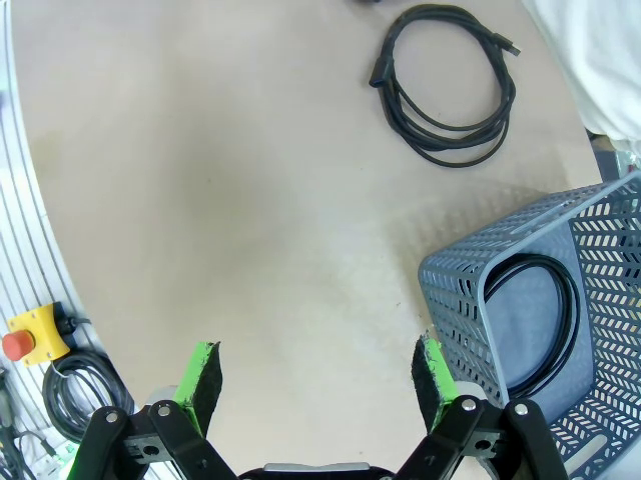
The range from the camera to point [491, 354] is 0.22 m.
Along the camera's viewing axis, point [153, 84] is 0.29 m out.
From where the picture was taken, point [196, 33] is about 0.29 m away.
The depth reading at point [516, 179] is 0.34 m.
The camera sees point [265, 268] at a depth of 0.31 m.
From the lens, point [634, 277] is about 0.27 m away.
